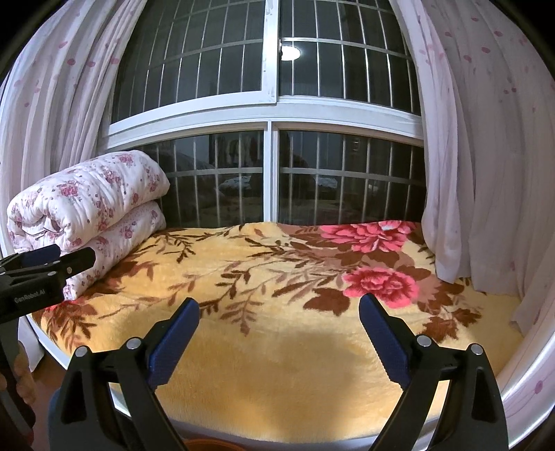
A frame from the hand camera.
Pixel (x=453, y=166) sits 42.2 centimetres from the camera.
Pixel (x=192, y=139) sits 82.9 centimetres from the camera.
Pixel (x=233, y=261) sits 57.2 centimetres from the camera.
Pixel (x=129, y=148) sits 71.9 centimetres from the camera.
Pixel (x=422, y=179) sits 79.8 centimetres from the camera.
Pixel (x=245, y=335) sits 31.3 centimetres from the camera.
